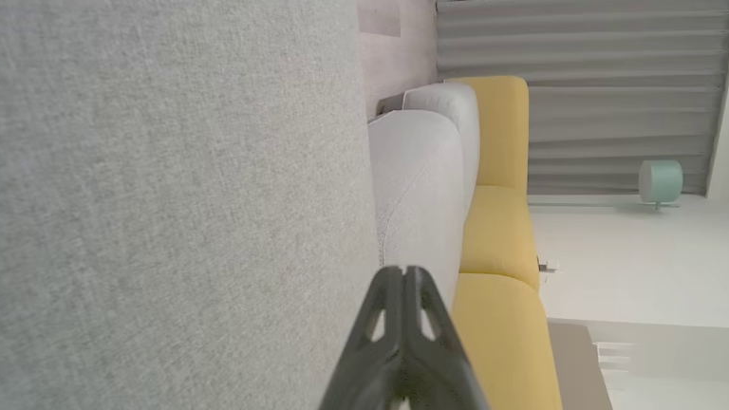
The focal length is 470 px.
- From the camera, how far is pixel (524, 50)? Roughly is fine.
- 350 cm or so.
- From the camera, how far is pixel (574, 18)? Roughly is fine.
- 334 cm or so.
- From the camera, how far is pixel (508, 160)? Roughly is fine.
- 291 cm or so.
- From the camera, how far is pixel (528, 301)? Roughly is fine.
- 155 cm or so.
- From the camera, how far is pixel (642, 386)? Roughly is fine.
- 185 cm or so.
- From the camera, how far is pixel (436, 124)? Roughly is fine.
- 137 cm or so.
